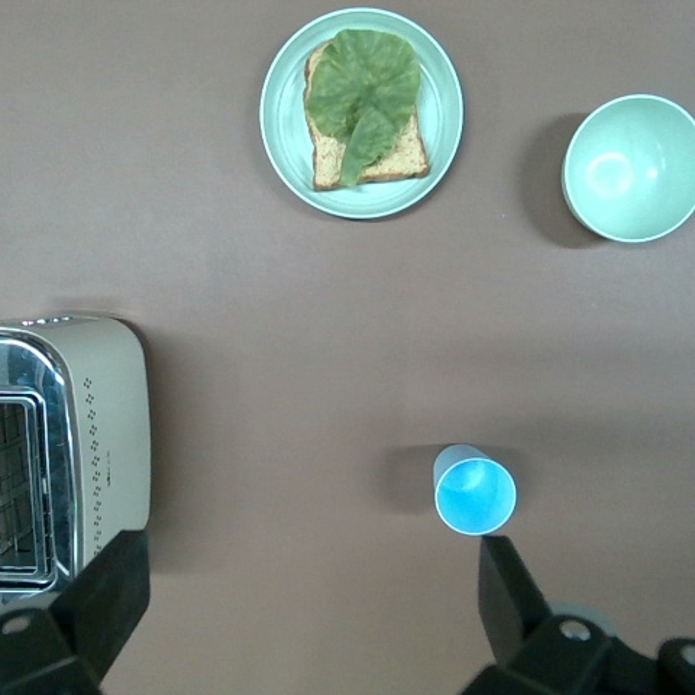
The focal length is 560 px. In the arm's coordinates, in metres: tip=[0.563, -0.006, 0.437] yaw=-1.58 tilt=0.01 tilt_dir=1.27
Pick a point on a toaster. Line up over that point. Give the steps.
Toaster: at (45, 394)
Going straight down, the gripper lands at: (346, 377)
Offset right in the image: about -0.228 m
Offset up in the image: about 0.013 m (measured parallel to the ground, though from here the point appears below the landing spot)
Image right, in the arm's axes = (cos(yaw), sin(yaw)) = (cos(-1.58), sin(-1.58)) = (-0.009, -1.000)
Image up, in the arm's axes = (-sin(yaw), cos(yaw)) = (1.000, -0.009)
Move = offset right * image right + offset up * image up = -0.228 * (-0.009, -1.000) + 0.013 * (1.000, -0.009) = (0.015, 0.228) m
Goal = tip + move = (0.563, -0.006) + (0.015, 0.228) = (0.578, 0.222) m
Distance to move = sqrt(0.015^2 + 0.228^2) = 0.228 m
Lined up already (within 0.02 m)? 0.228 >= 0.02, so no
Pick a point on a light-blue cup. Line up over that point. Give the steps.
Light-blue cup: at (477, 491)
Going straight down, the gripper lands at: (346, 377)
Offset right in the image: about 0.133 m
Offset up in the image: about -0.119 m
Image right, in the arm's axes = (cos(yaw), sin(yaw)) = (cos(-1.58), sin(-1.58)) = (-0.009, -1.000)
Image up, in the arm's axes = (-sin(yaw), cos(yaw)) = (1.000, -0.009)
Move = offset right * image right + offset up * image up = 0.133 * (-0.009, -1.000) + (-0.119) * (1.000, -0.009) = (-0.120, -0.132) m
Goal = tip + move = (0.563, -0.006) + (-0.120, -0.132) = (0.443, -0.138) m
Distance to move = sqrt((-0.120)^2 + (-0.132)^2) = 0.178 m
Lined up already (within 0.02 m)? 0.178 >= 0.02, so no
